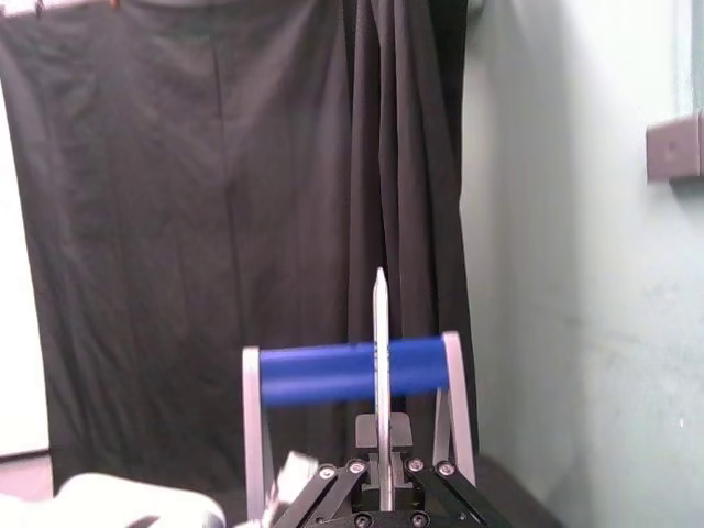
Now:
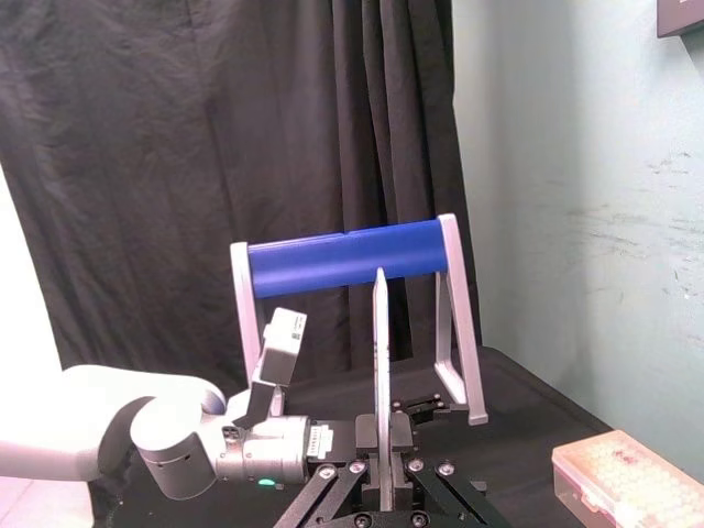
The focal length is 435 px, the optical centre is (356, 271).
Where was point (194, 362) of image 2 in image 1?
[185, 433]
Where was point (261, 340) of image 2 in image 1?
[263, 448]
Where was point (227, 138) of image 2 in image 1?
[243, 218]
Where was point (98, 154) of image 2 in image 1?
[118, 223]
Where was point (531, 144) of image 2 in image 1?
[532, 250]
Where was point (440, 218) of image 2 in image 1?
[444, 337]
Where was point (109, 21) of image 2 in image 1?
[147, 107]
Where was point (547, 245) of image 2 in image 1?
[545, 348]
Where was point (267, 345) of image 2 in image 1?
[281, 498]
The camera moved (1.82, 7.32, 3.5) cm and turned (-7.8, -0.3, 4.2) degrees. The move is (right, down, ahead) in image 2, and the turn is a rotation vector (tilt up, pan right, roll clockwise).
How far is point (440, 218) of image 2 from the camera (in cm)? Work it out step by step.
Match in image 1: (444, 337)
Lens distortion: small
Without the rotation = (444, 337) rotated by (7.8, 0.3, -4.2) degrees = (448, 271)
Shift in y = 271 − 218 = 53 px
Pixels from centre = 271 − 271 = 0 px
Depth = (focal length × move down − pixels from centre × move ahead) / shift = (435 × 7.32 − 0 × 3.5) / 53 = (3184.2 − 0) / 53 = 3184.2 / 53 = 60.1 cm
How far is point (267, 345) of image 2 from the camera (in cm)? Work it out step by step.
Match in image 1: (281, 498)
Lens distortion: small
Without the rotation = (281, 498) rotated by (7.8, 0.3, -4.2) degrees = (301, 432)
Shift in y = 432 − 345 = 87 px
Pixels from centre = 432 − 271 = 161 px
Depth = (focal length × move down − pixels from centre × move ahead) / shift = (435 × 7.32 − 161 × 3.5) / 87 = (3184.2 − 563.5) / 87 = 2620.7 / 87 = 30.1 cm
